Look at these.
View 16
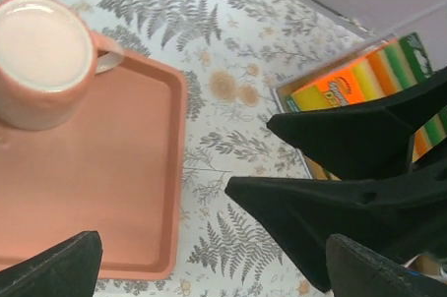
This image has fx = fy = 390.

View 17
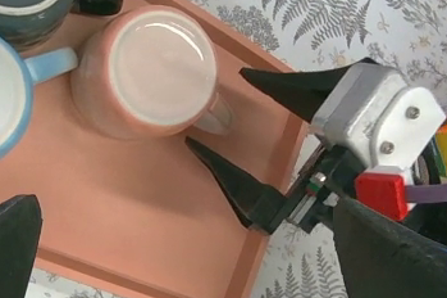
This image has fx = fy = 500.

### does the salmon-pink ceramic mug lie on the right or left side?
left

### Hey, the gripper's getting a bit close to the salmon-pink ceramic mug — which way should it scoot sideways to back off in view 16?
right

